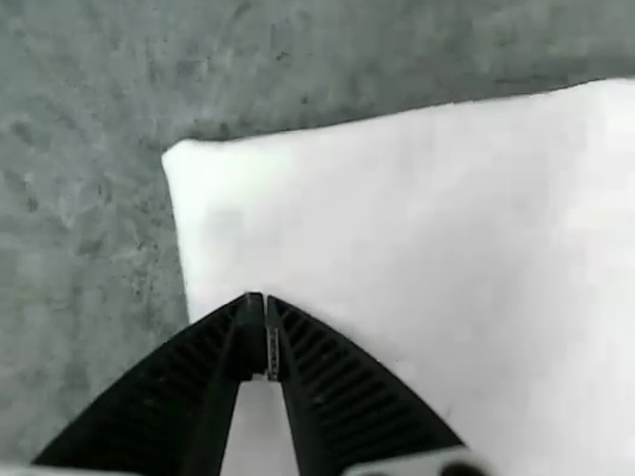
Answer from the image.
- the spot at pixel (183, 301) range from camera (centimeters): 13
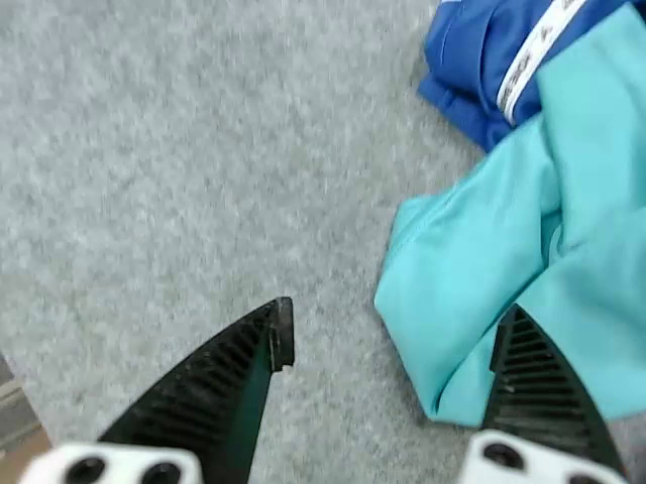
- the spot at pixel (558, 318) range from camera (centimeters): 21
